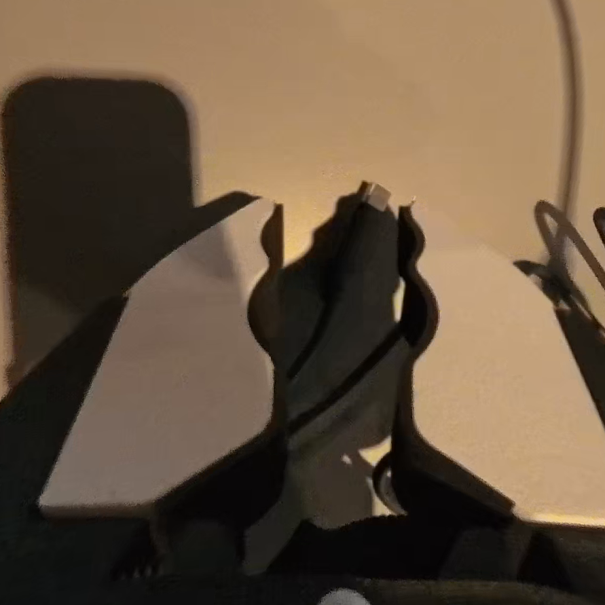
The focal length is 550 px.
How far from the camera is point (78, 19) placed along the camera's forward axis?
0.14 meters

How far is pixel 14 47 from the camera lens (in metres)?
0.14

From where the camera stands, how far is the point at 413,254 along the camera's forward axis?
11.2 centimetres

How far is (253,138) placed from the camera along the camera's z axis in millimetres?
153

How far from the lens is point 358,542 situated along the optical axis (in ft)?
0.55

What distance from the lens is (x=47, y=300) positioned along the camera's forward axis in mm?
151

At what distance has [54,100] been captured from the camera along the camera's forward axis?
0.478ft

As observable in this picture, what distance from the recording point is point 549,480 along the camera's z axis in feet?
0.22

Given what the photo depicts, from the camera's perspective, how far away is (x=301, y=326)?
0.526 ft
